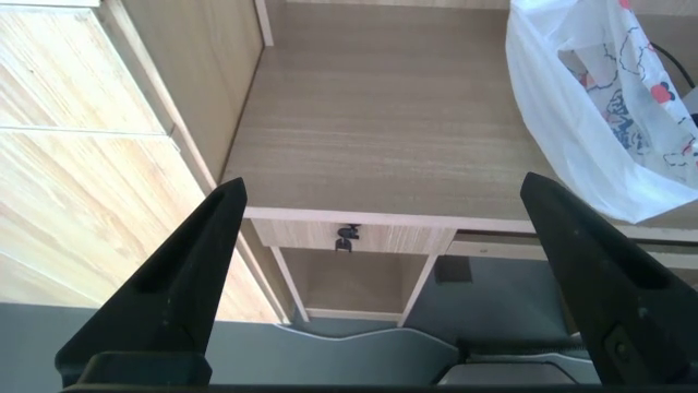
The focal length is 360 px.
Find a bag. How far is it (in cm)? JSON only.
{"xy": [611, 109], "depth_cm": 50.9}
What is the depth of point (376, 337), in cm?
101.9
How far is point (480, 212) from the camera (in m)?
0.435
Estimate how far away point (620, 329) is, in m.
0.081
